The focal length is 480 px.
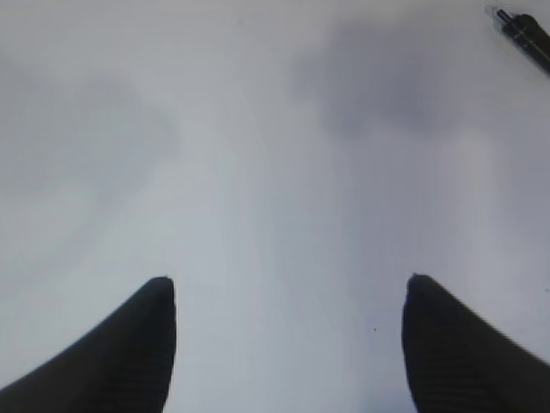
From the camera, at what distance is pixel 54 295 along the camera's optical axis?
28.5cm

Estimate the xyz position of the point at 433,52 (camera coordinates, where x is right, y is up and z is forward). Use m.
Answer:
(0.093, 0.090, 0.278)

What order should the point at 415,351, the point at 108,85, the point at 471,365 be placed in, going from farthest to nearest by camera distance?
the point at 108,85 → the point at 415,351 → the point at 471,365

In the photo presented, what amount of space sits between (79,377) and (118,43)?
0.235m

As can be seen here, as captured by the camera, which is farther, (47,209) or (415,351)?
(47,209)

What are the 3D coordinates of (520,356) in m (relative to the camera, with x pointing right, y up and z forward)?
(0.041, -0.025, 0.083)

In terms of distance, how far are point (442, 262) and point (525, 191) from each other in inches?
2.56

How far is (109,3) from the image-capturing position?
0.884 feet

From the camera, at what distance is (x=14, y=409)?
0.069 m

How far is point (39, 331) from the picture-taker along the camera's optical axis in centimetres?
28.7

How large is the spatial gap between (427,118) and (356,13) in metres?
0.074

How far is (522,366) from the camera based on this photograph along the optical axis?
7.9 centimetres

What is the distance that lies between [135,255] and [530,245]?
0.236 meters

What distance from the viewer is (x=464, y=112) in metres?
0.282

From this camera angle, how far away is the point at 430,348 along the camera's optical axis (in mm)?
101

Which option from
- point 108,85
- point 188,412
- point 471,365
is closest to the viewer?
point 471,365

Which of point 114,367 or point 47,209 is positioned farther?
point 47,209

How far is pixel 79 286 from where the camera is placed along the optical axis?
0.285 m

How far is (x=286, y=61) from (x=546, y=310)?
0.217 m

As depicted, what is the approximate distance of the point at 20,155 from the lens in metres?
0.277

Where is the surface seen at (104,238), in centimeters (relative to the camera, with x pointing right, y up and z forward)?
(-9.9, -1.9, 28.3)

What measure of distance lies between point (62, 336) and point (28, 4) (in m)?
0.190

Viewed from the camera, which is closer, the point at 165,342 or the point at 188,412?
the point at 165,342
